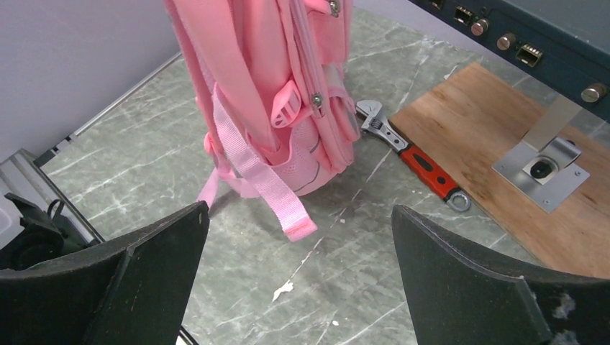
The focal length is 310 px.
Estimate the true distance between the small silver plate seen at (543, 167) and the wooden board seen at (467, 136). I need it in cm.
11.9
I want to know how far the wooden board seen at (467, 136) is from the camera. I need it in cm.
51.6
How far from the camera would you say the small silver plate seen at (543, 167) is in cm?
43.0
whats closer to the camera point (536, 192) or point (13, 247)
point (13, 247)
is the wrench seen at (409, 152) more distant from the lens than point (457, 68)
No
ok so point (294, 15) and point (527, 182), which one is further away from the camera in this shot
point (527, 182)
Which of these two is further from the camera: point (334, 302), point (214, 43)?
point (334, 302)
I'm wondering how far the wrench seen at (409, 152) is from point (527, 182). I need it in cm.
17.7
